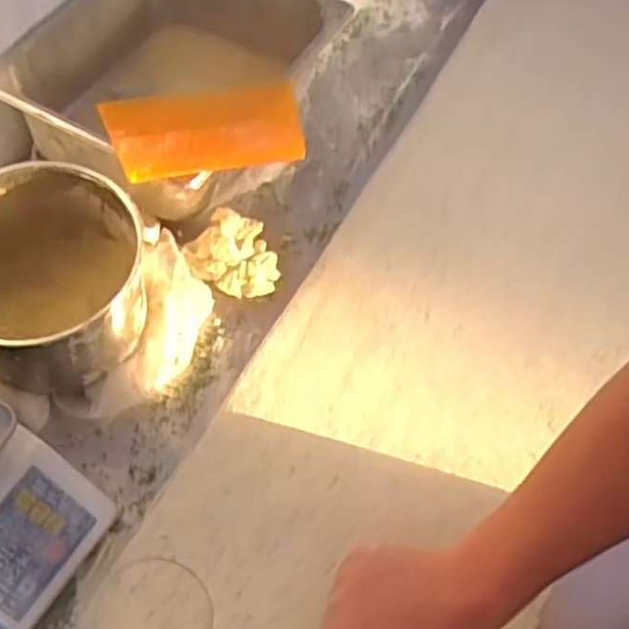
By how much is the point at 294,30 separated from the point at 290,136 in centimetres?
27.1

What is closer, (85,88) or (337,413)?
(337,413)

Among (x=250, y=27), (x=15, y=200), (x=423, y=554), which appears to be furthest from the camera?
(x=250, y=27)

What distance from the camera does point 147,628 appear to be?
23.35 inches

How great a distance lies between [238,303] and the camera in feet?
2.589

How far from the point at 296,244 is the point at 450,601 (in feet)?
1.474

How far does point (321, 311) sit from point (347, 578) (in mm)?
307

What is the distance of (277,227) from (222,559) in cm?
37.8

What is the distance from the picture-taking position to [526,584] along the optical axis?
49.3 centimetres

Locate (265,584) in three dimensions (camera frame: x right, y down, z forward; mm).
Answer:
(-41, 235, 628)

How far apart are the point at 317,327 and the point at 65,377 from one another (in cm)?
25.5

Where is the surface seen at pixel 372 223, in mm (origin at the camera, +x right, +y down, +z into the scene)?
(61, -96, 865)

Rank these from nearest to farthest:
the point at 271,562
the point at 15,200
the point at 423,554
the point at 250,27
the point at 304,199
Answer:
1. the point at 423,554
2. the point at 271,562
3. the point at 15,200
4. the point at 304,199
5. the point at 250,27

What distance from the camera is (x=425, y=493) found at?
2.254ft

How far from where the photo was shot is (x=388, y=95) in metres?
0.966

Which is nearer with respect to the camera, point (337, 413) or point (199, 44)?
point (337, 413)

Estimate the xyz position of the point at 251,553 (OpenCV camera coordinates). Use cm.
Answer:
(-5.4, 21.0, 63.7)

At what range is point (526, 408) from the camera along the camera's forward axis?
0.754 m

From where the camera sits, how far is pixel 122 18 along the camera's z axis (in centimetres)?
92.5

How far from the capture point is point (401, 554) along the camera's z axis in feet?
1.765

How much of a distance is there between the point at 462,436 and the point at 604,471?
9.73 inches

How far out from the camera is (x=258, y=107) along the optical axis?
749mm

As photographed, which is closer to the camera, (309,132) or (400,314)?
(400,314)
